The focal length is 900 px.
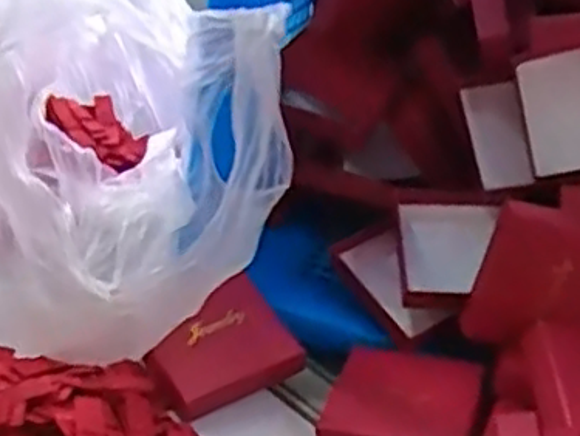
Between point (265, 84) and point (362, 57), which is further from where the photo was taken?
point (362, 57)

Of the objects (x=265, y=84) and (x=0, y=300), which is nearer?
(x=265, y=84)

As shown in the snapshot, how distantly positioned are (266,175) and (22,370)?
20.2 cm

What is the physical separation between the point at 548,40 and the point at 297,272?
24.7 cm

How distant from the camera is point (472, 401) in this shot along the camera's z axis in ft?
1.820

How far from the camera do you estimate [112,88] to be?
0.831 metres

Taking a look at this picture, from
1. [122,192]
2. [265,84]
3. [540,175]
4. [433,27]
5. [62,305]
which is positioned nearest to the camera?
[265,84]

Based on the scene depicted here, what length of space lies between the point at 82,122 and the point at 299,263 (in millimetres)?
244

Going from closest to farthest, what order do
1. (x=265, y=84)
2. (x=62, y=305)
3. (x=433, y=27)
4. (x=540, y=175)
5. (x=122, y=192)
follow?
(x=265, y=84) → (x=62, y=305) → (x=122, y=192) → (x=540, y=175) → (x=433, y=27)

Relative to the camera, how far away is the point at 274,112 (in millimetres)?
459

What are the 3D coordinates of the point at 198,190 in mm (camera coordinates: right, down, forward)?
(-60, -18, 585)

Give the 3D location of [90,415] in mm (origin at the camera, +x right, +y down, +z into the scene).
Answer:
(-112, 111, 498)

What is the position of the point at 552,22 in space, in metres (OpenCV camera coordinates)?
(0.183, -0.136, 0.631)

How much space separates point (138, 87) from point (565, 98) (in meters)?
0.363

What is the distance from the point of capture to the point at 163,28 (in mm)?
700

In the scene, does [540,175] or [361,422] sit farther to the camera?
[540,175]

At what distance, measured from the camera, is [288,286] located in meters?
0.681

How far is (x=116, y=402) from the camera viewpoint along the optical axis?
0.530m

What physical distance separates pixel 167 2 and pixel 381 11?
16.2 centimetres

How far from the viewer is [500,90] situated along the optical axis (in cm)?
65.7

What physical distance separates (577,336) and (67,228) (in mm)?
322

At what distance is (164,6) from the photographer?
2.210ft

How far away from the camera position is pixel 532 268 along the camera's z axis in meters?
0.557
